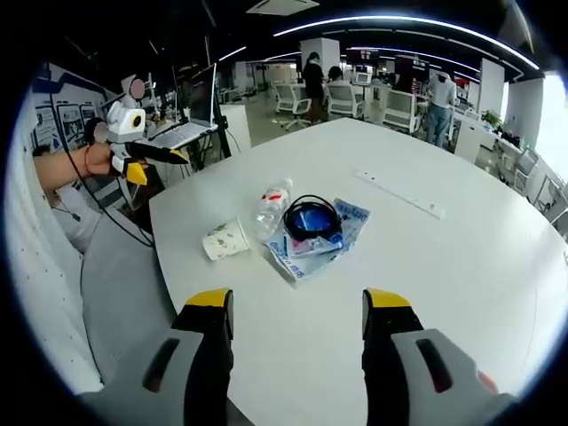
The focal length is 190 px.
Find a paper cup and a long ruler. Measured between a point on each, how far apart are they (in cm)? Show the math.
Paper cup: pixel (224, 238), depth: about 31.9 cm
Long ruler: pixel (399, 193), depth: about 46.6 cm
Gap across the image: about 43.3 cm
Depth gap = 46.6 - 31.9 = 14.7 cm
Total distance = sqrt(gap across the image^2 + depth gap^2) = sqrt(43.3^2 + 14.7^2) = 45.7 cm
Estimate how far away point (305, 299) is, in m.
0.275
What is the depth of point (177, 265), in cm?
33.1
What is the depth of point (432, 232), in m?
0.346
